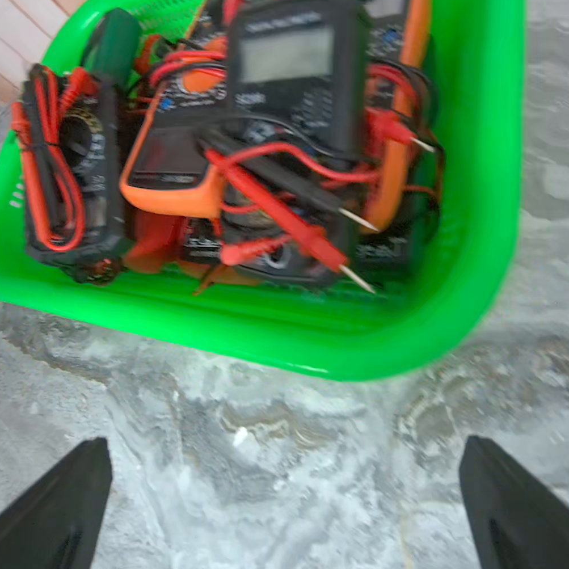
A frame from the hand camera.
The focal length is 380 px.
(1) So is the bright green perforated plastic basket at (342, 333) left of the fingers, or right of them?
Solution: Right, as far as I can tell.
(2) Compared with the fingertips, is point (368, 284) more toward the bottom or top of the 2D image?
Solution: Point (368, 284) is nearer the top of the 2D image than the fingertips.
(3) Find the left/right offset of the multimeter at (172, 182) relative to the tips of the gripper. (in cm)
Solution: 6.8 centimetres left or so.
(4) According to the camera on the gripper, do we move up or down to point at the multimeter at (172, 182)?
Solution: Direction: up.
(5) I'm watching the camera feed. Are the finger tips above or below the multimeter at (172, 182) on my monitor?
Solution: In the picture, the finger tips are below the multimeter at (172, 182).
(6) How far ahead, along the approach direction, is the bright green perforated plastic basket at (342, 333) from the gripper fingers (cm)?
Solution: About 6.8 centimetres, forward only.
